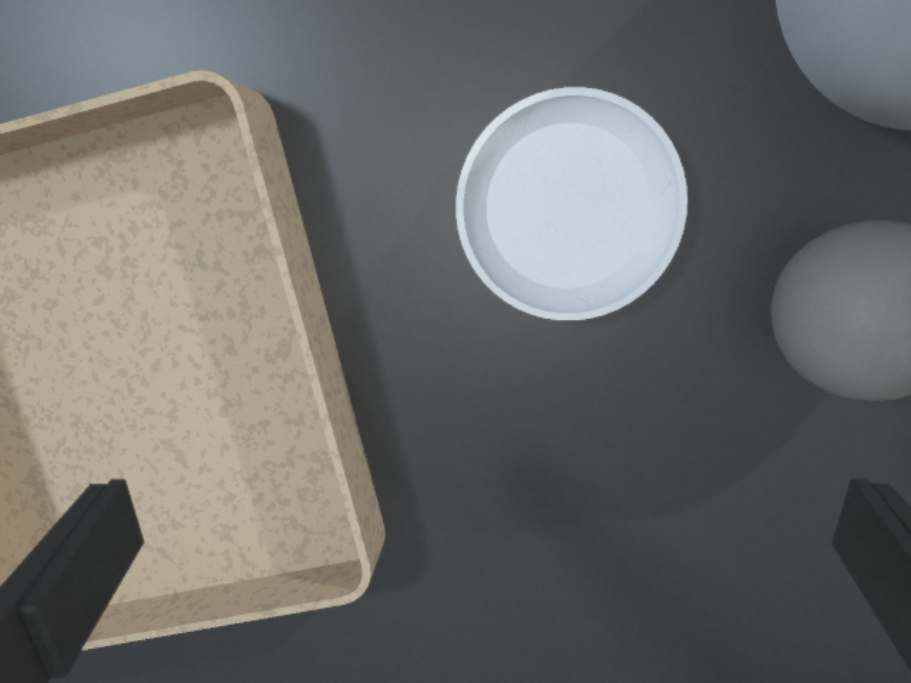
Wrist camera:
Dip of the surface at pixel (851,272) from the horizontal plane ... 49 deg
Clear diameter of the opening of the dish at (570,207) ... 2.0 inches
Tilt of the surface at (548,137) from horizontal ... 0 deg
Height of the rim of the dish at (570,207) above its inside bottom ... 0.3 inches
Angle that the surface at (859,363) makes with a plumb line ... 53 deg
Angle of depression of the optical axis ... 78 deg
